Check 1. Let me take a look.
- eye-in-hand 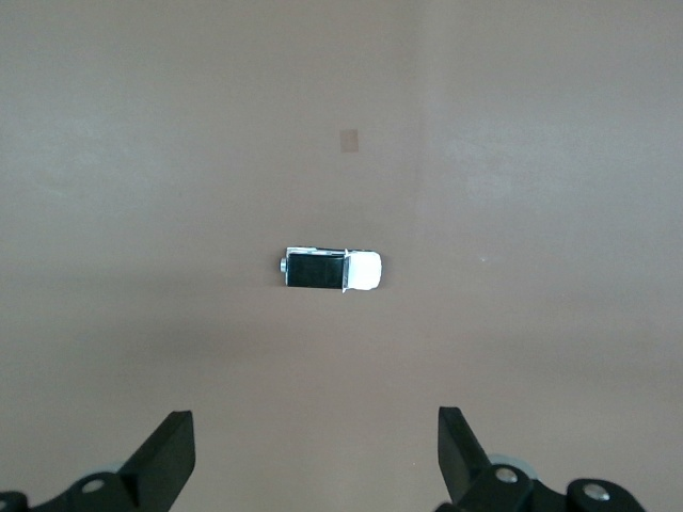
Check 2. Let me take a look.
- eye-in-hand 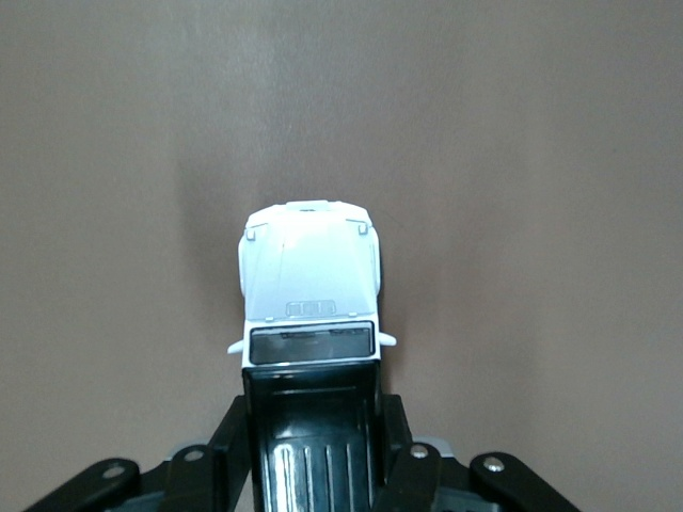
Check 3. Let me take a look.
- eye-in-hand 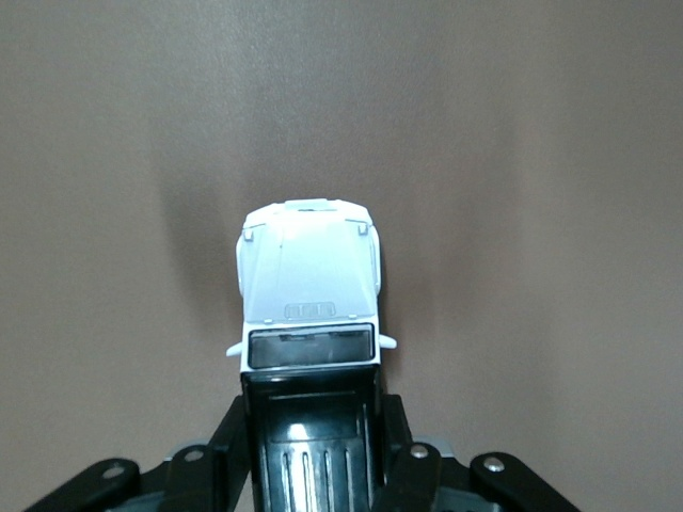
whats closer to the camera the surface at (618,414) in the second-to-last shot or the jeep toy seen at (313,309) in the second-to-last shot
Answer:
jeep toy seen at (313,309) in the second-to-last shot
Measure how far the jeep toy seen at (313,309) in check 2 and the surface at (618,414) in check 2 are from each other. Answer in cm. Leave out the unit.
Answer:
15.1
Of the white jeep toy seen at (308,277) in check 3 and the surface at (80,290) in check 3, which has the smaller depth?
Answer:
white jeep toy seen at (308,277) in check 3
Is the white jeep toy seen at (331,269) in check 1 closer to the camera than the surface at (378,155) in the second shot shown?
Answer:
Nope
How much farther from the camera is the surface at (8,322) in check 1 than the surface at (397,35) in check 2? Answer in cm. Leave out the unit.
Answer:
40.2
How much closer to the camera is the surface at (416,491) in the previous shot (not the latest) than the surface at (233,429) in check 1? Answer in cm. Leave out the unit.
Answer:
50.5
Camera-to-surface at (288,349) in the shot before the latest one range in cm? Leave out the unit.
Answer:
13.3
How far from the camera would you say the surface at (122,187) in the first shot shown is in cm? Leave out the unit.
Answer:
55.1
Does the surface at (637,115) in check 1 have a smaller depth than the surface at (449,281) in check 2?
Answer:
Nope
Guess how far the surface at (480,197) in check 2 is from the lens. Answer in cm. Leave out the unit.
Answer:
17.3
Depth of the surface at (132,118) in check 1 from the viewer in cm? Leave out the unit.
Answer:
54.1
